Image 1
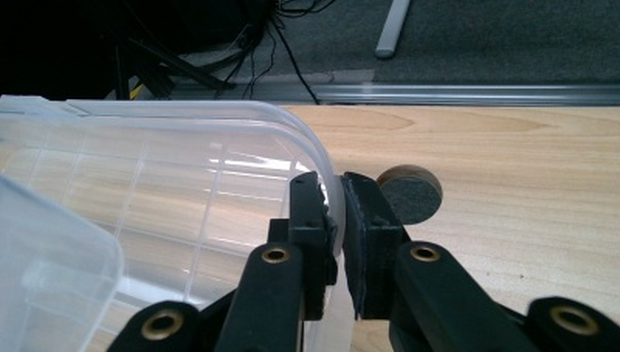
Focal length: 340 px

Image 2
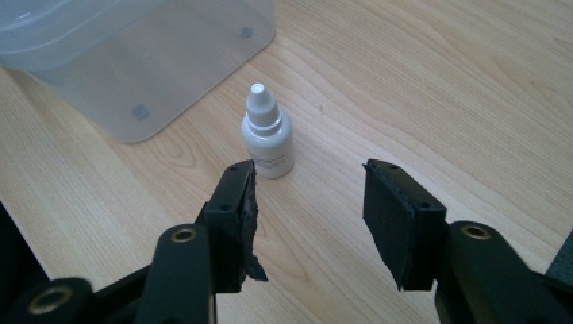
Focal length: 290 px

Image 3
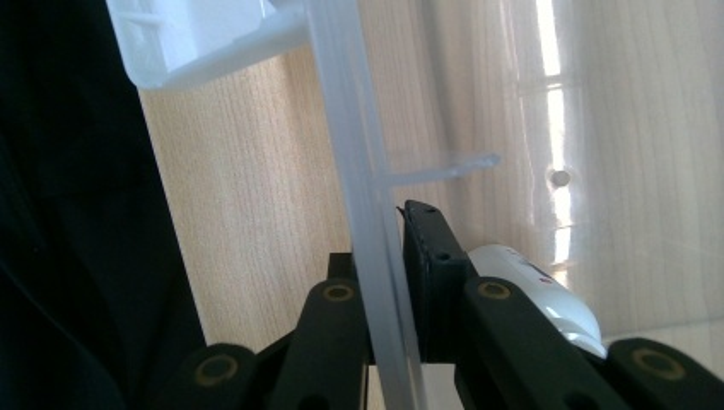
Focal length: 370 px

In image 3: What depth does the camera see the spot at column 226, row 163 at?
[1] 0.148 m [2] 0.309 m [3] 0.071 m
1
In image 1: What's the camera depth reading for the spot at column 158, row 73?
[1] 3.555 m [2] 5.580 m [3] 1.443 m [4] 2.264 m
3
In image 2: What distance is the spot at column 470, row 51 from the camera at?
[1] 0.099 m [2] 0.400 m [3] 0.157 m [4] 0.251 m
4
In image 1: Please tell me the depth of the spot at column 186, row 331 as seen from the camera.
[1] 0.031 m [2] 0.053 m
2
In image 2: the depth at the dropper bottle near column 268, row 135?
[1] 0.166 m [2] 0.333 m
1
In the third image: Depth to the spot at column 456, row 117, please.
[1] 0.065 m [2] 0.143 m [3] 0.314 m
2
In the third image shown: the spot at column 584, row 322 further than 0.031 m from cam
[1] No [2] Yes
2
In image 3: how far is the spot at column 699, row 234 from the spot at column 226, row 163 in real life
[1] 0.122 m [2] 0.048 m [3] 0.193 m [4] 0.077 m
3
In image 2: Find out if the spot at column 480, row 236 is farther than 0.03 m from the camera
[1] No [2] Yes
2
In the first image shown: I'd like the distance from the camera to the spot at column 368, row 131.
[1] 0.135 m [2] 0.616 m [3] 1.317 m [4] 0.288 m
4
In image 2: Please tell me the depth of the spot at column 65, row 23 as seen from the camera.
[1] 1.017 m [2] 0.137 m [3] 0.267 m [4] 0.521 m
2
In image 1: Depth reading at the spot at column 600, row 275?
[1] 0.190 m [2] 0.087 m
1
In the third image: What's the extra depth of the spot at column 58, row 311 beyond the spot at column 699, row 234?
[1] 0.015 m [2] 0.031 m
2
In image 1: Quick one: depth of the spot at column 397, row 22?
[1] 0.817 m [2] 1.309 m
2
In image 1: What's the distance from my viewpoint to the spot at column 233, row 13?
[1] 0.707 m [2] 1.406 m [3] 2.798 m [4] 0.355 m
2
